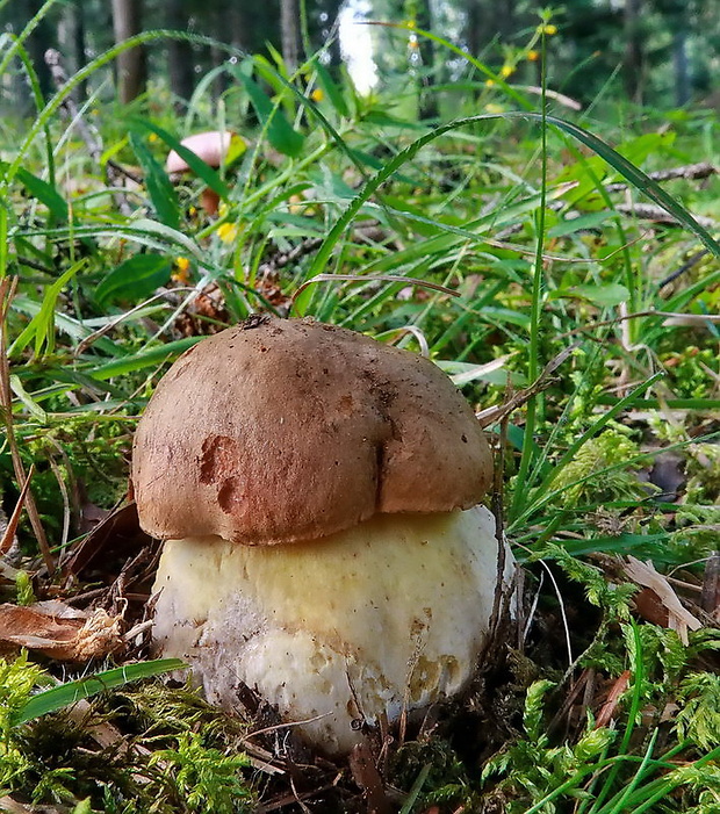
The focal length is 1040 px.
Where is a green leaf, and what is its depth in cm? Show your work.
Position in the image: (91, 686)
Opposite edges: (12, 719), (177, 658)
Span in pixels = √((177 - 12)² + (719 - 658)²) = 176 px
Physical span ≈ 3.4 cm
Distance from the camera = focal length × physical span / span in pixels = 1040 × 3.4 / 176 = 20.1 cm
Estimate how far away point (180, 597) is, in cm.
23.5
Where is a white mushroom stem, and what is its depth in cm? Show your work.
Position in the image: (336, 618)
Opposite edges: (155, 635), (492, 600)
Span in pixels = √((492 - 155)² + (635 - 600)²) = 339 px
Physical span ≈ 7.4 cm
Distance from the camera = focal length × physical span / span in pixels = 1040 × 7.4 / 339 = 22.7 cm
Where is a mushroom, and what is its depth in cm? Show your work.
Position in the image: (317, 525)
Opposite edges: (244, 323), (390, 720)
Span in pixels = √((390 - 244)² + (720 - 323)²) = 423 px
Physical span ≈ 9.2 cm
Distance from the camera = focal length × physical span / span in pixels = 1040 × 9.2 / 423 = 22.6 cm
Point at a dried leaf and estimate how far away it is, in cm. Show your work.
Position in the image: (664, 596)
Opposite edges: (630, 556), (691, 629)
Span in pixels = √((691 - 630)² + (629 - 556)²) = 95 px
Physical span ≈ 2.3 cm
Distance from the camera = focal length × physical span / span in pixels = 1040 × 2.3 / 95 = 25.2 cm
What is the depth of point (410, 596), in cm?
22.8
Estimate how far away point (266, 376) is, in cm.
22.2
